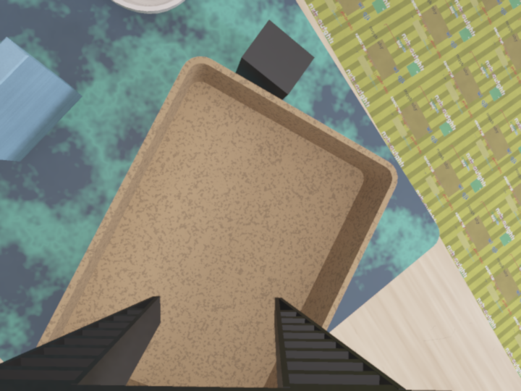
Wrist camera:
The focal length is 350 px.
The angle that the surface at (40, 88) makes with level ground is 90°.
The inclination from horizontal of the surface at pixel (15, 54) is 0°.
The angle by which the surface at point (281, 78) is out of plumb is 90°.
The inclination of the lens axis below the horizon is 79°.
